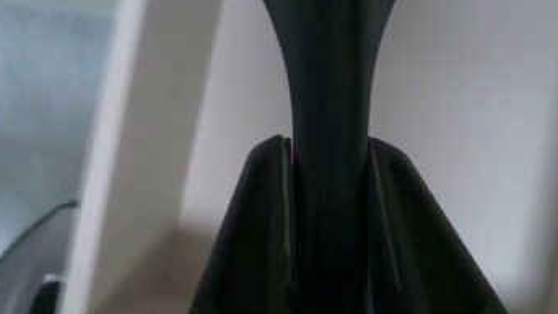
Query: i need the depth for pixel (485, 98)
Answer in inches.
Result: approx. 17.1 in
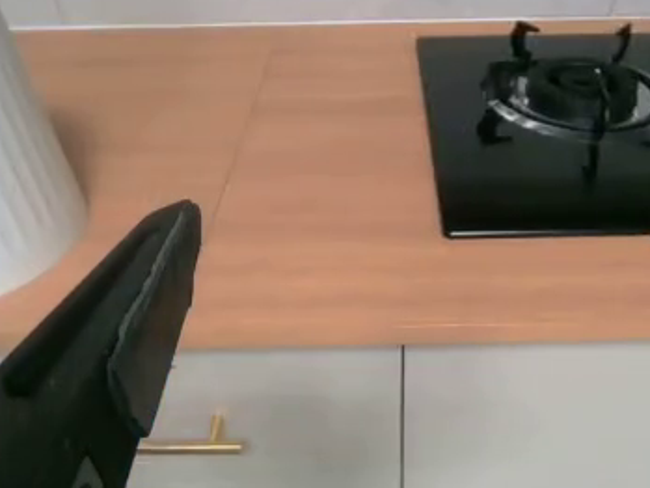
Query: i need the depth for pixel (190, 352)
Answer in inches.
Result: approx. 18.3 in
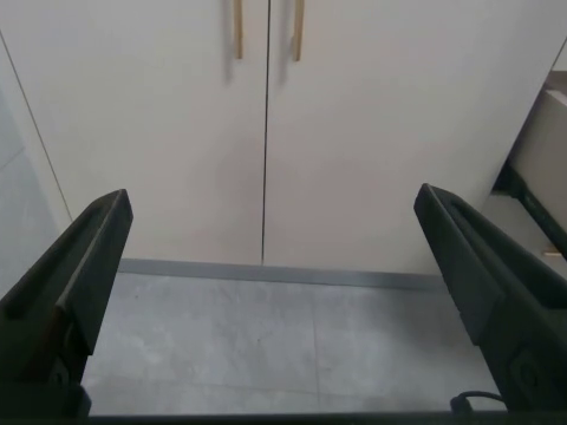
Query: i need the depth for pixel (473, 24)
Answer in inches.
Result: approx. 21.2 in
